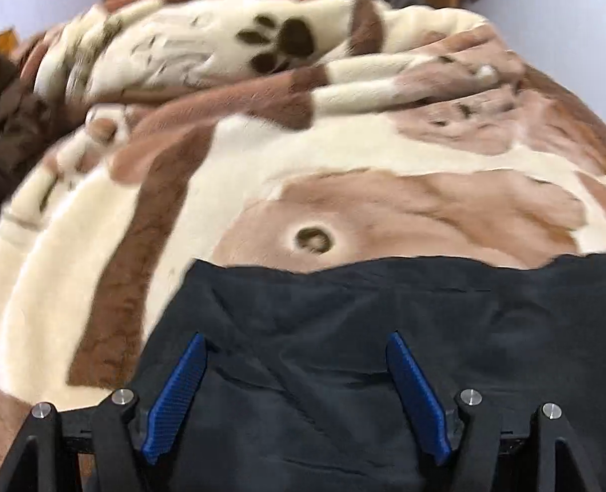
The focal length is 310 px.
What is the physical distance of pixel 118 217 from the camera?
10.85 inches

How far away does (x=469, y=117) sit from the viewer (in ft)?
1.367

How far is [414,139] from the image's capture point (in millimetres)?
384

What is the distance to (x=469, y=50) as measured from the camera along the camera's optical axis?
1.478ft

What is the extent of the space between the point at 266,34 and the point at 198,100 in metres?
0.153

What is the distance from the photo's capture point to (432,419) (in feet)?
0.224

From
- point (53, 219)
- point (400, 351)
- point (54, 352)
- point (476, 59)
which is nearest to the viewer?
point (400, 351)

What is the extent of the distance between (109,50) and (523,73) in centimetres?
91.2

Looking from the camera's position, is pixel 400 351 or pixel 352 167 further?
pixel 352 167

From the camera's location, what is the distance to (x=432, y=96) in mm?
425

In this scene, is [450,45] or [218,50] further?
[450,45]

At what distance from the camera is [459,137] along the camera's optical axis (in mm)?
383

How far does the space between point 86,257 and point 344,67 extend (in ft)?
1.454

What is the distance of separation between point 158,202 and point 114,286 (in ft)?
0.326

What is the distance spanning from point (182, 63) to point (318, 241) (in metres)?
0.373

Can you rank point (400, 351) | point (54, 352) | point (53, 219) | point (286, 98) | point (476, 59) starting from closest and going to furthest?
point (400, 351), point (54, 352), point (53, 219), point (286, 98), point (476, 59)

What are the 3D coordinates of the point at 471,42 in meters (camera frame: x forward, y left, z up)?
(0.482, -0.369, 0.444)

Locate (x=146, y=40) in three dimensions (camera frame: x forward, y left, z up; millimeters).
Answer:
(379, 259, 347)

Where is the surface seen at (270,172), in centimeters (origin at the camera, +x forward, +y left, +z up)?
(31.0, 3.4, 7.7)

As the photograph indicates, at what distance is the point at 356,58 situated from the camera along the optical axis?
0.432 m

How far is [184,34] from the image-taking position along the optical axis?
1.262 feet

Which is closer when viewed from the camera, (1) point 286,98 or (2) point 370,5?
(1) point 286,98

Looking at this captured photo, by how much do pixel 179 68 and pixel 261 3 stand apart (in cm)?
18.3
